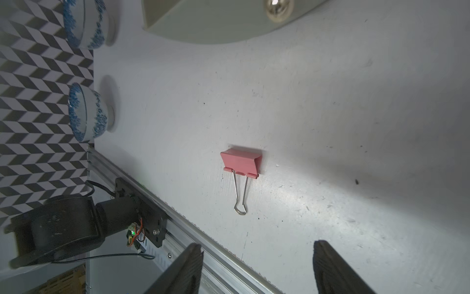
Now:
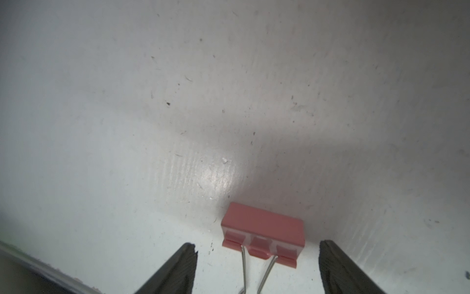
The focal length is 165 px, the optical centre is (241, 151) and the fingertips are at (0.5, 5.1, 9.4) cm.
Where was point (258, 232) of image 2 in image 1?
[236, 158]
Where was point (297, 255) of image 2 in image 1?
[255, 169]
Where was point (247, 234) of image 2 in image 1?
[233, 160]
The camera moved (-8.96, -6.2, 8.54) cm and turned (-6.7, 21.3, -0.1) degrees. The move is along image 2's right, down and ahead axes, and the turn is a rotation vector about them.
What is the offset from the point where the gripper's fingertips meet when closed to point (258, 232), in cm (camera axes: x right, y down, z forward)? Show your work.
Match in image 1: (236, 158)
Lens distortion: small
With the camera's turn undone = (236, 158) rotated by (6.7, -21.3, 0.1) degrees = (171, 138)
Parallax in y = 138 - 232 = -94 px
Pixels from centre = 138 - 151 = -13 px
Depth = (focal length × move down - pixels from centre × move ahead) / parallax = (165 × (-6.2) - (-13) × 8.54) / (-94) = (-1023 - (-111.02)) / (-94) = -911.98 / (-94) = 9.7 cm
Right of the camera ≈ 1.0 cm
Down from the camera ≈ 4.4 cm
From the fingertips = (right, down, depth) - fingertips = (1.0, 4.4, 9.7) - (0.5, 5.1, 9.4) = (0.5, -0.7, 0.3) cm
Would the fingertips close on that exact spot? maybe
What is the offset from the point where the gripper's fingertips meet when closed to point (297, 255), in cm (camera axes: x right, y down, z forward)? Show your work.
Match in image 1: (255, 169)
Lens distortion: small
With the camera's turn undone = (255, 169) rotated by (6.7, -21.3, 0.1) degrees = (192, 150)
Parallax in x = 192 - 297 = -105 px
Pixels from centre = 192 - 241 = -49 px
Depth = (focal length × move right - pixels from centre × move ahead) / parallax = (165 × (-8.96) - (-49) × 8.54) / (-105) = (-1478.4 - (-418.46)) / (-105) = -1059.94 / (-105) = 10.1 cm
Right of the camera ≈ 3.4 cm
Down from the camera ≈ 5.9 cm
From the fingertips = (right, down, depth) - fingertips = (3.4, 5.9, 10.1) - (0.5, 5.1, 9.4) = (2.9, 0.8, 0.7) cm
Would the fingertips close on that exact spot? maybe
